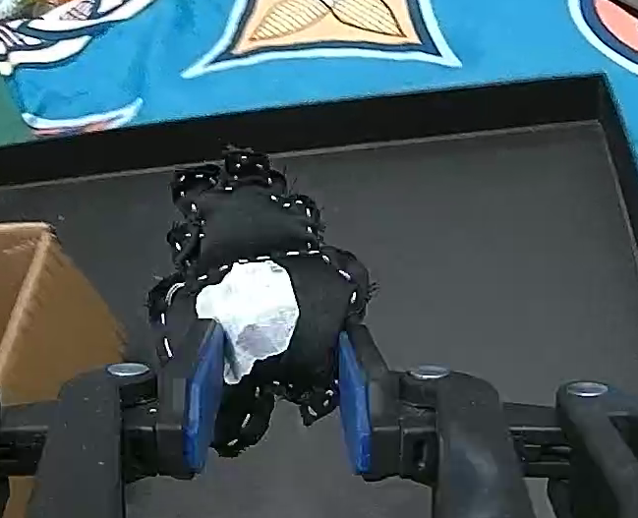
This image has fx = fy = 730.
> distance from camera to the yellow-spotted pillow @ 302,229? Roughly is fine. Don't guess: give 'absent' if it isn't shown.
absent
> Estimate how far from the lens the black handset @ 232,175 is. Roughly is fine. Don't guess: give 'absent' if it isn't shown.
absent
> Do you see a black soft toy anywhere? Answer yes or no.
yes
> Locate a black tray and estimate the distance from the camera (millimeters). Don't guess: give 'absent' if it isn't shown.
508,202, 361 mm
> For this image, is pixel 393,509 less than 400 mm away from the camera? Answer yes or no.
yes
